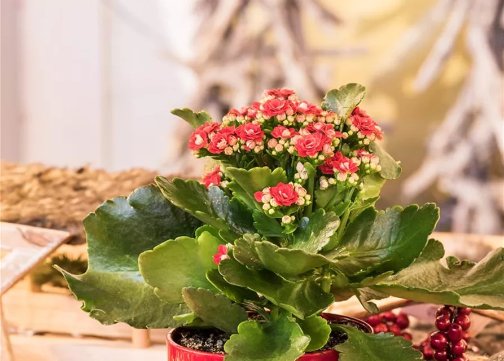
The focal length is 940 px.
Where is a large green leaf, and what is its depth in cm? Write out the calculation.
Location: (121, 255)
Endpoints: (111, 324), (147, 186)
Size in the image = √((147 − 111)² + (324 − 186)²) = 143 px
Real size ≈ 8.7 cm
Depth = focal length × real size / size in the image = 940 × 8.7 / 143 = 57.2 cm
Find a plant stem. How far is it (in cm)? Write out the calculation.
Location: (345, 216)
Endpoints: (337, 243), (352, 188)
Size in the image = √((352 − 337)² + (243 − 188)²) = 57 px
Real size ≈ 3.4 cm
Depth = focal length × real size / size in the image = 940 × 3.4 / 57 = 56.1 cm
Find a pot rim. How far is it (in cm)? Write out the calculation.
Location: (324, 314)
Endpoints: (170, 344), (368, 324)
Size in the image = √((368 − 170)² + (344 − 324)²) = 199 px
Real size ≈ 12.1 cm
Depth = focal length × real size / size in the image = 940 × 12.1 / 199 = 57.2 cm
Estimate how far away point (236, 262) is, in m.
0.516
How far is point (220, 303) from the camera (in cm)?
53.3
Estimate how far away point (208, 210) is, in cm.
54.3
